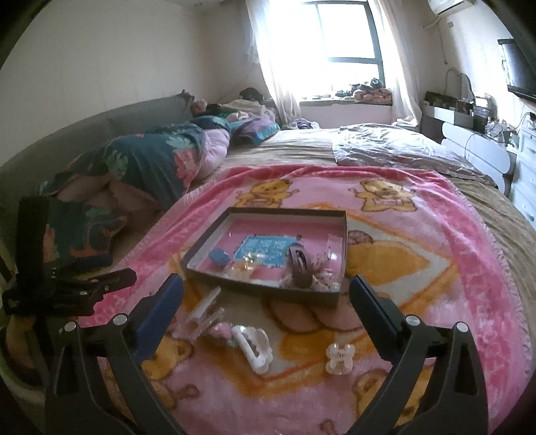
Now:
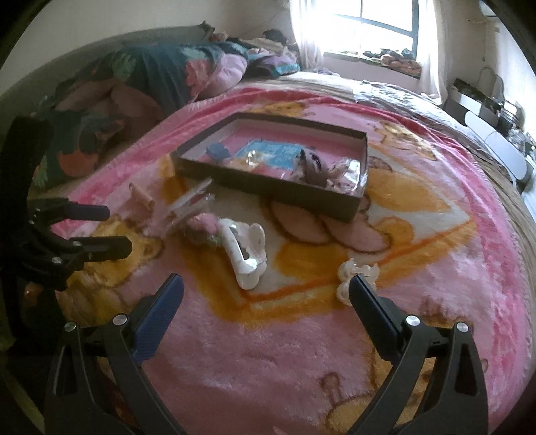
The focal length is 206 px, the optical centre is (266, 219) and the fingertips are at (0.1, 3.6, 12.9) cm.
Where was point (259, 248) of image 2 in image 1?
[265, 346]
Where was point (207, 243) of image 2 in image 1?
[226, 345]
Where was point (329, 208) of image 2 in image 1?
[316, 300]
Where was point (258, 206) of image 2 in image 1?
[260, 307]
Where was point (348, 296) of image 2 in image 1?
[334, 368]
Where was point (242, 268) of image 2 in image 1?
[255, 364]
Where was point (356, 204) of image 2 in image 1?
[336, 296]
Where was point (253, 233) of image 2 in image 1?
[259, 336]
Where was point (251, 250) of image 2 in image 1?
[259, 349]
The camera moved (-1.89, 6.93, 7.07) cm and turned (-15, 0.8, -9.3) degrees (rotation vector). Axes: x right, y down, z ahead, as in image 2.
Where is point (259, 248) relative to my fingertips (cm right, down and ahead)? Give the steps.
In image 1: (265, 346)
Lens distortion: too large to triangulate
Estimated depth ≈ 18.5 cm
Right of the camera = (x - centre x) × depth / focal length = (259 - 266) × 18.5 / 206 = -0.6 cm
Down from the camera = (y - centre y) × depth / focal length = (248 - 219) × 18.5 / 206 = 2.6 cm
Offset = (right, down, depth) - fingertips = (-0.6, 2.6, 18.5) - (0.1, 3.6, 12.9) = (-0.7, -1.0, 5.6) cm
Between the fingers? no
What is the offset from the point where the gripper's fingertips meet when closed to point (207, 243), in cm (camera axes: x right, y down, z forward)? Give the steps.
In image 1: (226, 345)
Lens distortion: too large to triangulate
Estimated depth ≈ 20.4 cm
Right of the camera ≈ -6.0 cm
Down from the camera ≈ 2.4 cm
Offset = (right, down, depth) - fingertips = (-6.0, 2.4, 20.4) - (0.1, 3.6, 12.9) = (-6.1, -1.2, 7.5) cm
Between the fingers? no
